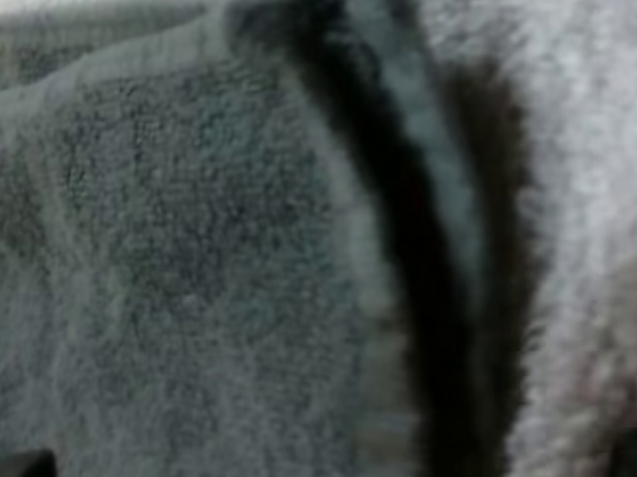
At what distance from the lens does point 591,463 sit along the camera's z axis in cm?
11.1

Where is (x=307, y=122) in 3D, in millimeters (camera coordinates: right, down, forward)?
(-1, -14, 121)

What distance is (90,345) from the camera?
18.8cm

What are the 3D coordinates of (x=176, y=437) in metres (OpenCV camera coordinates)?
(-0.024, 0.034, 0.163)

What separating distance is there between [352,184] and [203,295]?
41 mm

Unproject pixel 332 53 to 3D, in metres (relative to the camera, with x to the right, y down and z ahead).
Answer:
(0.002, -0.023, 0.121)

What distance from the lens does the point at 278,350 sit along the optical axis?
0.444 ft

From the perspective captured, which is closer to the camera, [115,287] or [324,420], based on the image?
[324,420]

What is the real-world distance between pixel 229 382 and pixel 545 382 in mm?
52

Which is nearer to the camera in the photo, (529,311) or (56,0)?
(529,311)

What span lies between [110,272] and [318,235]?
0.063m

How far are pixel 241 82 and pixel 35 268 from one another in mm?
98

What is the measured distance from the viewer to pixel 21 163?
0.195 metres

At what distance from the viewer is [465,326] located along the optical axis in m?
0.124

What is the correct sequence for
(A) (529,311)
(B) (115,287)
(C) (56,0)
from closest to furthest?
1. (A) (529,311)
2. (B) (115,287)
3. (C) (56,0)

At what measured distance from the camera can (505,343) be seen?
119 millimetres

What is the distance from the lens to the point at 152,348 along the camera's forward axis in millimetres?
167

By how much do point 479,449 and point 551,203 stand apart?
34 millimetres

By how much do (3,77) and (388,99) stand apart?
11.3 cm

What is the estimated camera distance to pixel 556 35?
0.110 metres

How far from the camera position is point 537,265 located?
114mm

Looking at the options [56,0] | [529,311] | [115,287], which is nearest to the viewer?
[529,311]
